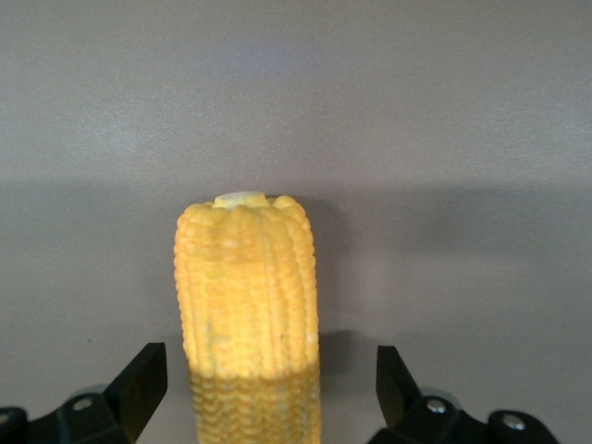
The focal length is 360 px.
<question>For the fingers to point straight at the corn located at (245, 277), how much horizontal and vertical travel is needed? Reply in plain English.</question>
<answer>0.6 cm to the left and 4.8 cm up to line up with the corn.</answer>
